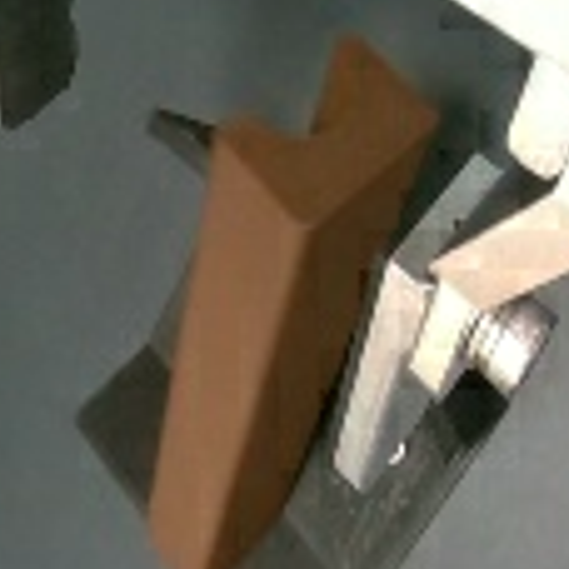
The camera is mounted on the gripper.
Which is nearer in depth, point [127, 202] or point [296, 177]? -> Closer: point [296, 177]
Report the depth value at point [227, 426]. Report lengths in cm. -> Approximately 21.1 cm.
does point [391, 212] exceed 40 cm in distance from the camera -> Nope.
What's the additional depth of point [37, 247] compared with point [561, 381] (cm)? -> It's 8.4 cm farther away.
